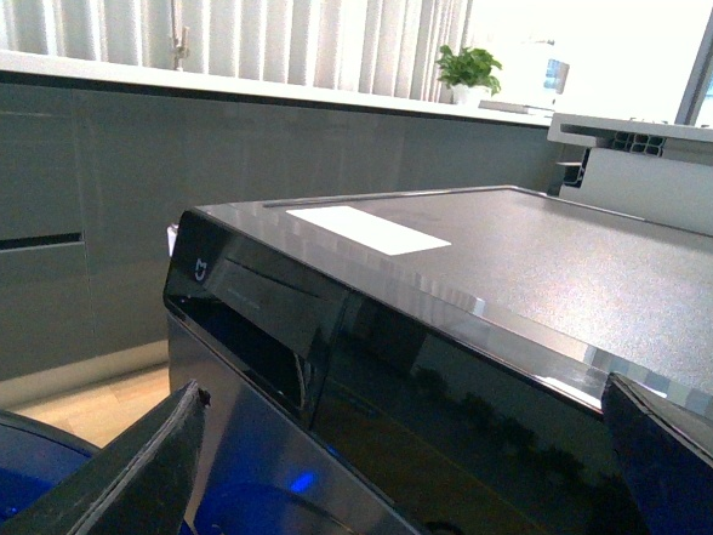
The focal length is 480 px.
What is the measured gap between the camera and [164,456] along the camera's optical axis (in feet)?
0.262

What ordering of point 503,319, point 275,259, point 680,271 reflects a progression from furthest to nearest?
point 680,271
point 275,259
point 503,319

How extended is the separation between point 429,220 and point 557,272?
0.146 metres

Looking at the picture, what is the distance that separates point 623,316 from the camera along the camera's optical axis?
29.5 cm

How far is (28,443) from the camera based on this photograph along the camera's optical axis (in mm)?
371

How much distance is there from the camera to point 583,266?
0.391 meters

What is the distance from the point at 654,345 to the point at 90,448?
42.3cm

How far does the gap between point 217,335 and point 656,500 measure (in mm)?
336

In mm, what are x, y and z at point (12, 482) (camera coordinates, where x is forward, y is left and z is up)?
(350, 256, -160)

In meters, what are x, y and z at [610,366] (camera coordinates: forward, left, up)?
(0.222, -0.117, -0.046)

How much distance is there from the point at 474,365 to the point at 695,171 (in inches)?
22.99

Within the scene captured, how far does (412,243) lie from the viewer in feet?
1.292

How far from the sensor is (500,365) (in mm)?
211

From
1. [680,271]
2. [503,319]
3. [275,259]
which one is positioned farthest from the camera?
[680,271]

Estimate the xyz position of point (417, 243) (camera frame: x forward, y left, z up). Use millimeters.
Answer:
(395, -50, 20)

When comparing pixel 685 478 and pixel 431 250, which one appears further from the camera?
pixel 431 250

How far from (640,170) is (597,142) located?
0.073 meters

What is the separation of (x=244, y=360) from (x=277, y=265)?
0.079 m

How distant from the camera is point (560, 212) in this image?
605mm

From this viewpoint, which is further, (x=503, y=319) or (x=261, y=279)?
(x=261, y=279)

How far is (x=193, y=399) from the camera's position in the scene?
3.63 inches

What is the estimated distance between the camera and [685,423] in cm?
8.2

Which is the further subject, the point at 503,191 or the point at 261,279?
the point at 503,191
